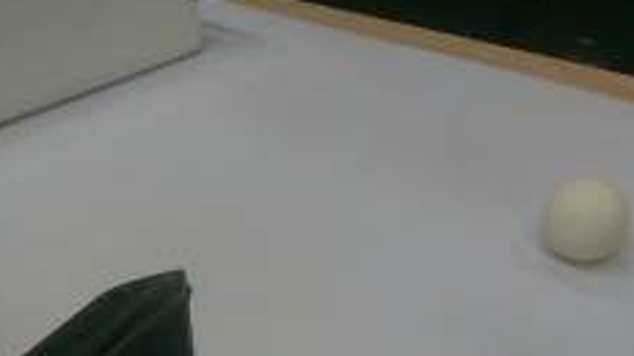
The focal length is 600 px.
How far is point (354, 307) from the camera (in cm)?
27.3
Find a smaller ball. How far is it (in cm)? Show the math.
Pixel: (585, 216)
Opposite edges: (544, 219), (629, 219)
Size in pixels = 629 - 544 = 85 px
Physical size ≈ 3.8 cm
Distance from the camera = focal length * physical size / size in pixels = 600 * 3.8 / 85 = 26.8 cm
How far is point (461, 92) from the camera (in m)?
0.453
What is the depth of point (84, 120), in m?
0.428
